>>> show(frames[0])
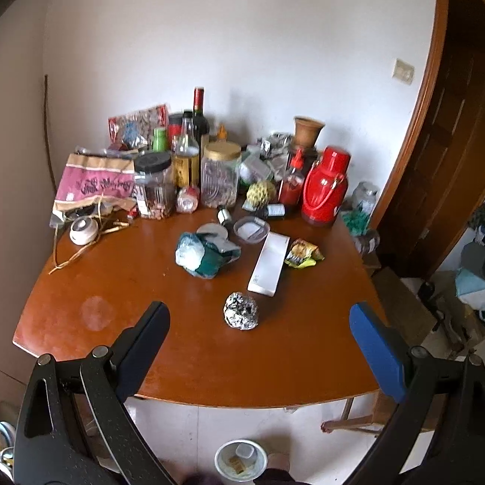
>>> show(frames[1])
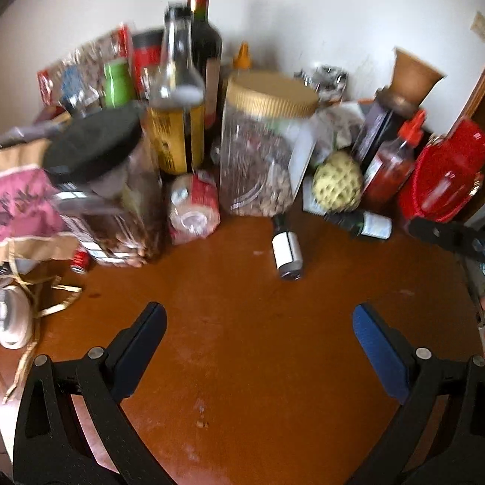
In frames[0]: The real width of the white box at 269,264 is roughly 51mm.
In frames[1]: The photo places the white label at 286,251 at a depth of 234mm.
